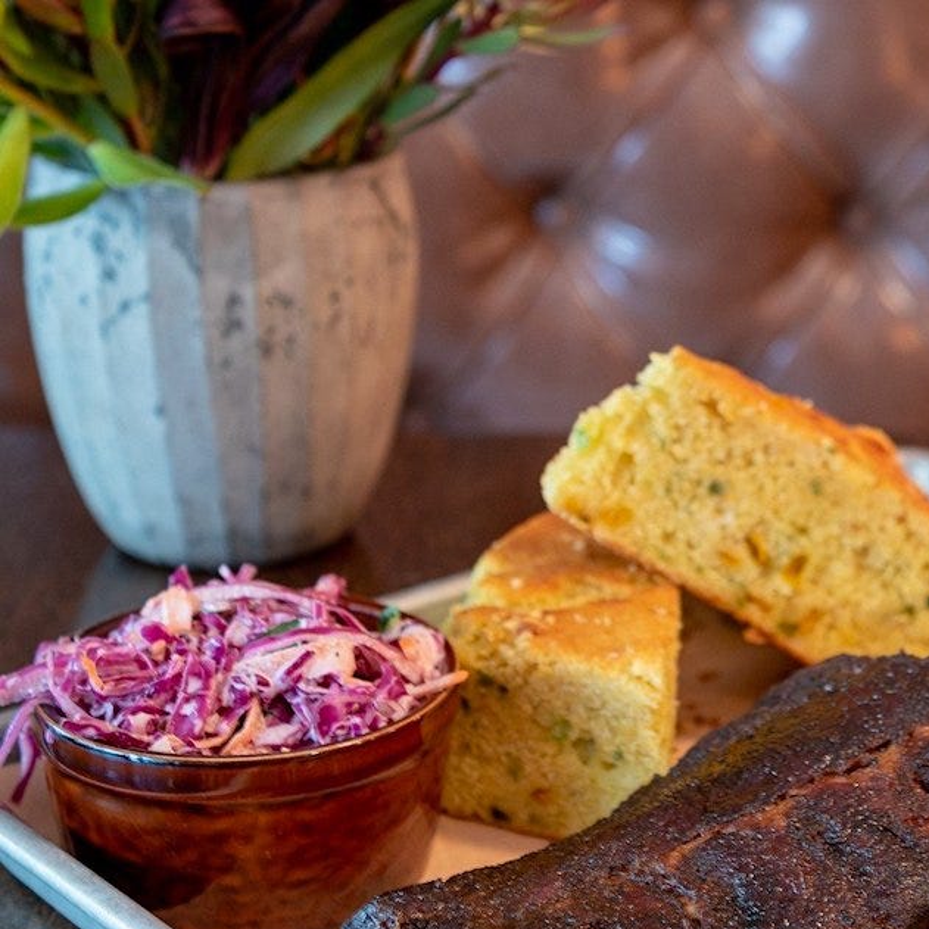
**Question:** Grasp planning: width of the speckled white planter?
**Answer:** Roughly 13.6 cm

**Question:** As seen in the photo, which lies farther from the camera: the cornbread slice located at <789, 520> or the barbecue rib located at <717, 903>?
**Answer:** The cornbread slice

